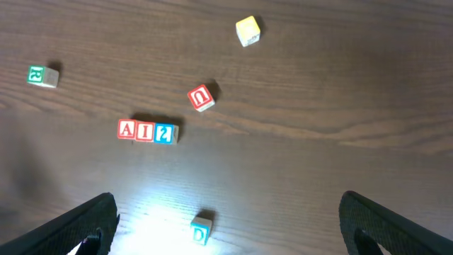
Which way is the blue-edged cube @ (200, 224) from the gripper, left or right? left
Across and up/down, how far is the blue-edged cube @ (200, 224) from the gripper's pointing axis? left: 3.7 centimetres, down: 20.5 centimetres
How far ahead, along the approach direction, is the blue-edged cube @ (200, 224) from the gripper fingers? 18.0 centimetres
